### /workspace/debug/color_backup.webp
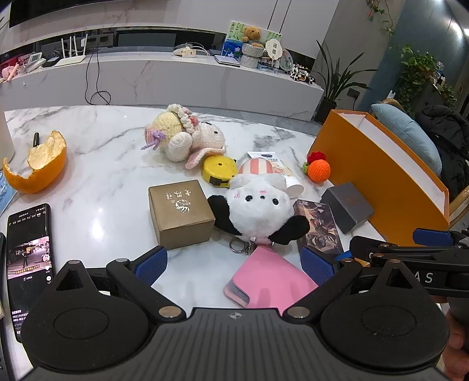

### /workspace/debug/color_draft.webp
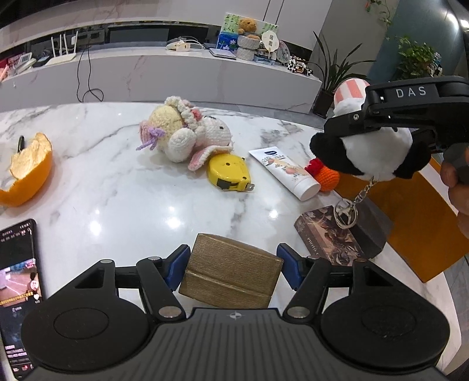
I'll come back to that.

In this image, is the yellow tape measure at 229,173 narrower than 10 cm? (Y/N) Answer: Y
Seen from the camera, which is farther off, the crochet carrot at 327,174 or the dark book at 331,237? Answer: the crochet carrot
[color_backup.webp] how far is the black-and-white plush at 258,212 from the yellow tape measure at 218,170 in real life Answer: 11.4 cm
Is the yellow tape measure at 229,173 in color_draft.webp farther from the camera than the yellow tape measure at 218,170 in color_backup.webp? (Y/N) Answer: N
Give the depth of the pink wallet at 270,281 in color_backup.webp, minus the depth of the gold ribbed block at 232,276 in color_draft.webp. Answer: 8.4 cm
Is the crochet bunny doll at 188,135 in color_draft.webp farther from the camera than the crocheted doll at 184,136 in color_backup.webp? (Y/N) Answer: N
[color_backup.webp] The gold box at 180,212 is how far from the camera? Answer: 20.7 cm
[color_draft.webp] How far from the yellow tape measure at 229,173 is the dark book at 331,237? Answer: 14.1 cm
